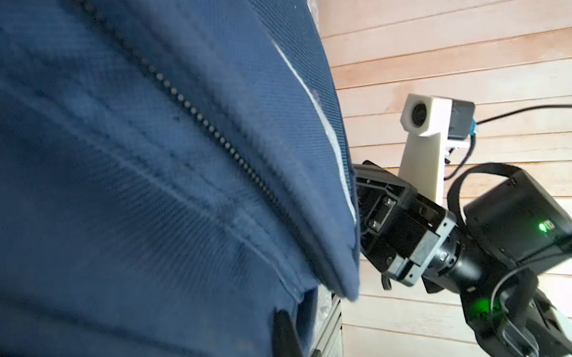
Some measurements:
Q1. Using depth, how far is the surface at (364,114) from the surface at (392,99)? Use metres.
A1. Roughly 0.07 m in a straight line.

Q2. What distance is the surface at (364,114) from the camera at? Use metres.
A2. It's roughly 0.79 m from the lens.

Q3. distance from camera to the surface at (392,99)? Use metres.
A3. Close to 0.77 m.

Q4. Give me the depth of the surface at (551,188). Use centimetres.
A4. Around 69 cm.

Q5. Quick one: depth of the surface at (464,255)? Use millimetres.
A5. 319 mm.

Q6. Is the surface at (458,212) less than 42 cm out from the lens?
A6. yep

